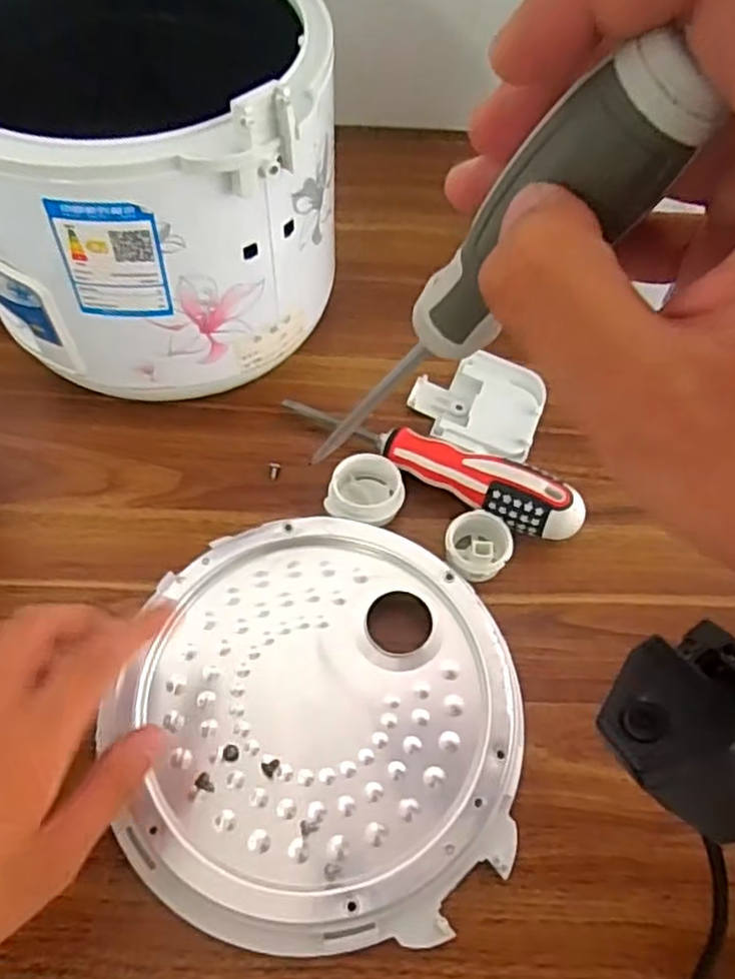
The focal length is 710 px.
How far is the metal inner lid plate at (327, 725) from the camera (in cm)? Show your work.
Endpoints: (314, 516), (314, 956)
Real span ≈ 20.9 cm
Span in pixels = 956 − 516 = 440 px
Depth = focal length × real span / span in pixels = 710 × 20.9 / 440 = 33.7 cm
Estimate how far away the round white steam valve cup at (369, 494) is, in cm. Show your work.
Endpoints: (326, 491), (405, 491)
Real span ≈ 4.5 cm
Span in pixels = 405 − 326 = 79 px
Depth = focal length × real span / span in pixels = 710 × 4.5 / 79 = 40.4 cm
